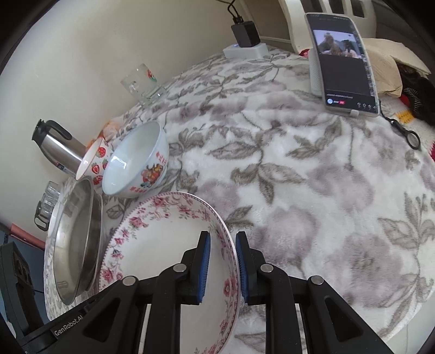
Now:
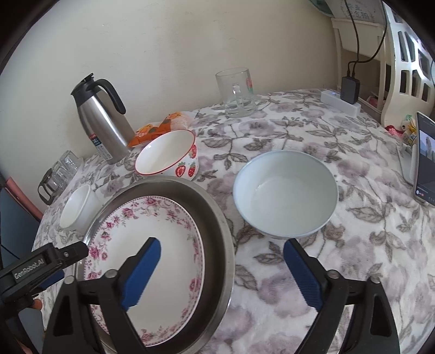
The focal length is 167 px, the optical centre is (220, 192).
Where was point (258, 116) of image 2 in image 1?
[162, 99]
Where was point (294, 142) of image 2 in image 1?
[174, 110]
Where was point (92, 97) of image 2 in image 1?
[47, 135]
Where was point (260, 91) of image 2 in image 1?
[175, 73]
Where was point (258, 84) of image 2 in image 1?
[173, 67]
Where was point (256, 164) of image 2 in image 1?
[123, 146]
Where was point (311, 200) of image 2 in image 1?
hidden
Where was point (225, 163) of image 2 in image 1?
hidden
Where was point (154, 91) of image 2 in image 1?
[93, 109]
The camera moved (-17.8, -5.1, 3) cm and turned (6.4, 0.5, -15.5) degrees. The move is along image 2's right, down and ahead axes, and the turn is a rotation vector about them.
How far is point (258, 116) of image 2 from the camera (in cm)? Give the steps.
In image 1: (162, 99)
Lens distortion: too large to triangulate
Depth by eye ≈ 36.1 cm
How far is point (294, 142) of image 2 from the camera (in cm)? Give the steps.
In image 1: (174, 110)
Lens distortion: too large to triangulate
Depth by eye ≈ 26.1 cm
